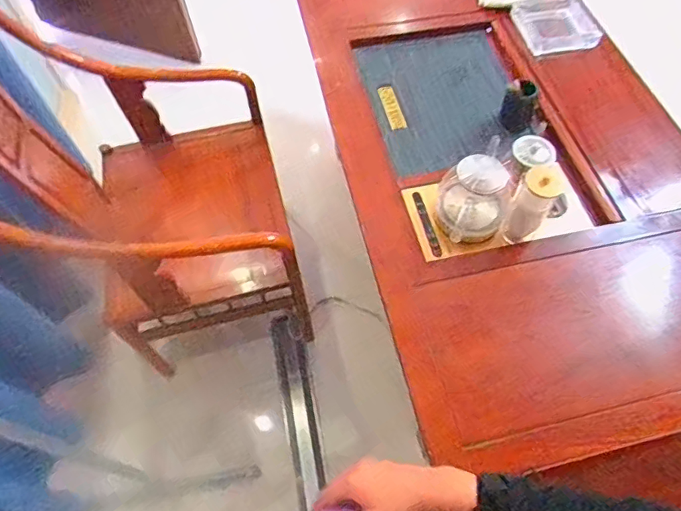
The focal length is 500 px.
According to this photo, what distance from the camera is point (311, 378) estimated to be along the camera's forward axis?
5.034 feet

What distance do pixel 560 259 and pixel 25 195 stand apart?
1.065m

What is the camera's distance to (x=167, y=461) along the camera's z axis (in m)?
1.423

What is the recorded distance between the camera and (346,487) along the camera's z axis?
1.778ft

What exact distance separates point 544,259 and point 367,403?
78.2cm

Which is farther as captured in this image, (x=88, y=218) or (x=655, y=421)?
(x=88, y=218)

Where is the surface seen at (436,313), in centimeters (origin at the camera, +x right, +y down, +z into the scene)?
(17.7, 10.6, 91.2)

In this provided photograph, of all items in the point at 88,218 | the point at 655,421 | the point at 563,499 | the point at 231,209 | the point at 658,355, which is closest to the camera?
the point at 563,499

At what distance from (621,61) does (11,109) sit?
1.539 meters

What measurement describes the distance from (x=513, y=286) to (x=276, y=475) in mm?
899

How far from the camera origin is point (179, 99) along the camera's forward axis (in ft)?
4.557

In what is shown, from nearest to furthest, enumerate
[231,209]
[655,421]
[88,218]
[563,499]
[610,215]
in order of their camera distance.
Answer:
[563,499], [655,421], [610,215], [88,218], [231,209]

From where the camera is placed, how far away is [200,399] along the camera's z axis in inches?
58.70

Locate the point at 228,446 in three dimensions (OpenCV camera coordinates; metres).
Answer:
(-0.321, 0.551, 1.469)

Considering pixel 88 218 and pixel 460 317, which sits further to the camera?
pixel 88 218

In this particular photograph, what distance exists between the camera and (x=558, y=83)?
1.377m

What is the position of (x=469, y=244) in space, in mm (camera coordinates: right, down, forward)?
(264, -23, 1013)

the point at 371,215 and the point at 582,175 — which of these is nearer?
the point at 371,215

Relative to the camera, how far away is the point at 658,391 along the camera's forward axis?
0.829 m

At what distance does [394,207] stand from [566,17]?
84.3cm

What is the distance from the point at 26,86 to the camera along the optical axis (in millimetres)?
1441

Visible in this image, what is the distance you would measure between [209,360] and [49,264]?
51.5 cm

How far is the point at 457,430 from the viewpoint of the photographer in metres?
0.819
